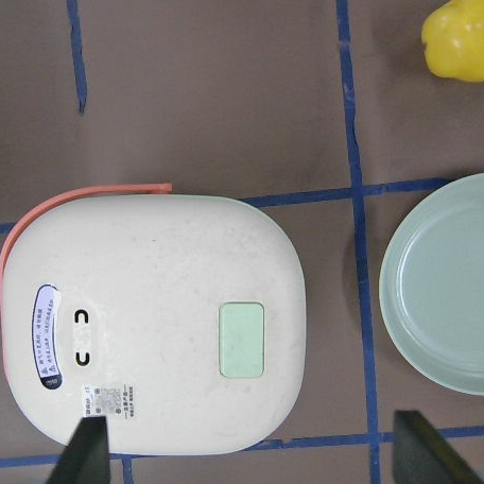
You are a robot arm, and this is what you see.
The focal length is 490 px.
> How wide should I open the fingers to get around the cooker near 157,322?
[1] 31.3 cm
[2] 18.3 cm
2
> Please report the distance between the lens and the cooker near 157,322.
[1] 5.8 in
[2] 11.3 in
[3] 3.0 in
2
